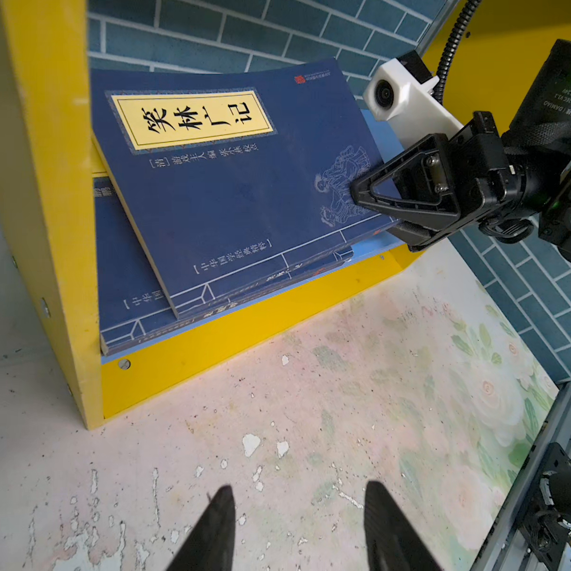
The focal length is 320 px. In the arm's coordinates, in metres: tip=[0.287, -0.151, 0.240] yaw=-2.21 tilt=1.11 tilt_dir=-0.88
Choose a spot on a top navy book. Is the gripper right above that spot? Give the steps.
Top navy book: at (236, 155)
Spot straight below the gripper: (170, 528)
Error right in the image ≈ -0.029 m (measured in the arm's xy plane; from this camera angle, the point appears right of the landing spot)
Error up in the image ≈ 0.179 m
Image right, in the arm's axes = (cos(yaw), sin(yaw)) = (cos(-2.21), sin(-2.21)) = (-0.597, -0.803)
Image up, in the arm's axes = (-sin(yaw), cos(yaw)) = (0.803, -0.597)
Move = error right × image right + error up × image up = -0.029 × (-0.597, -0.803) + 0.179 × (0.803, -0.597) = (0.161, -0.084) m
Goal = tip + move = (0.287, -0.151) + (0.161, -0.084) = (0.448, -0.235) m
Length of the move = √(0.161² + (-0.084)²) = 0.182 m
Lined up (within 0.02 m)? 0.182 ≥ 0.02, so no
